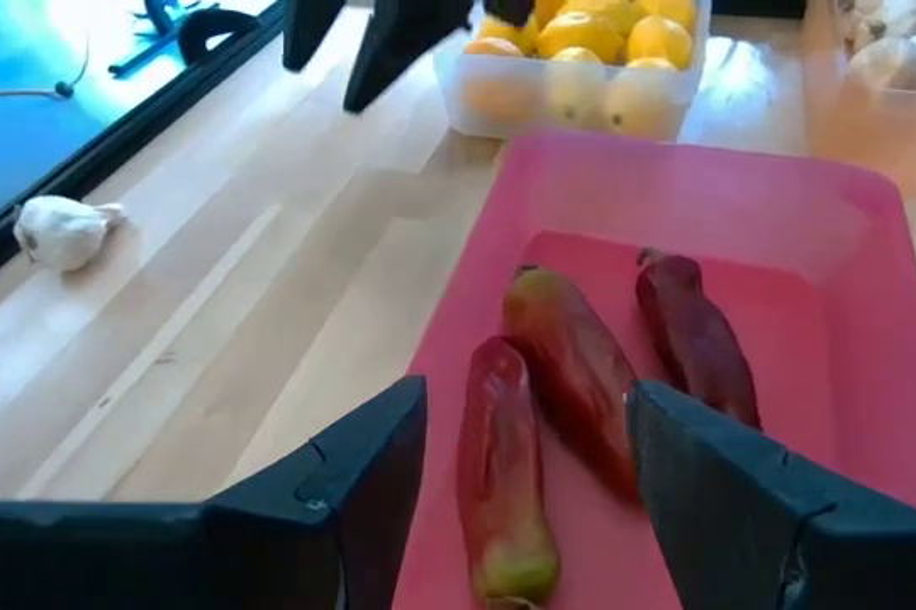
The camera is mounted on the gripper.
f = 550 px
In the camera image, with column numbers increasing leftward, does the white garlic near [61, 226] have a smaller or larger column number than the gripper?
Larger
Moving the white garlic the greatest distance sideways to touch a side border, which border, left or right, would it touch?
Right
